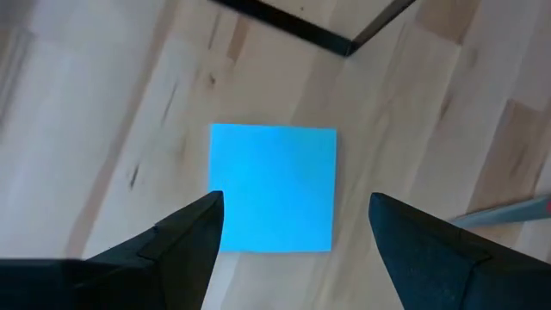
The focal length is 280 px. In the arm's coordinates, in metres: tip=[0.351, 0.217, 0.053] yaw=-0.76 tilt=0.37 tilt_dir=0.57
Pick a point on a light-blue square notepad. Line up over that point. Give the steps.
Light-blue square notepad: at (272, 167)
Where the gripper would land: (284, 188)
Gap right in the image ≈ -0.008 m
Gap up in the image ≈ 0.014 m
Image right, in the arm's axes = (cos(yaw), sin(yaw)) = (cos(-0.76), sin(-0.76)) = (0.725, -0.689)
Image up, in the arm's axes = (-sin(yaw), cos(yaw)) = (0.689, 0.725)
Move = gap right · image right + gap up · image up = -0.008 · (0.725, -0.689) + 0.014 · (0.689, 0.725) = (0.004, 0.016) m
Target = tip + move = (0.351, 0.217) + (0.004, 0.016) = (0.355, 0.233) m
Length of the move = √(0.004² + 0.016²) = 0.016 m
Lined up before moving (within 0.02 m)? 0.016 < 0.02, so yes
